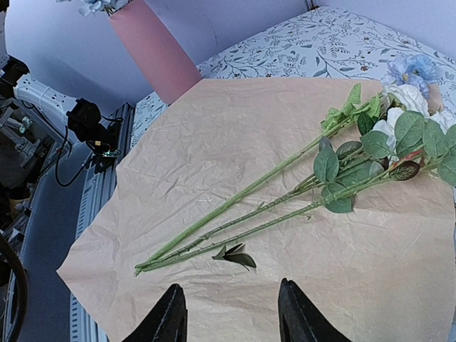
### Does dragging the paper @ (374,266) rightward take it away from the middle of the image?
yes

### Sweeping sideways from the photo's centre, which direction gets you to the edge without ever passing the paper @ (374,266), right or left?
left

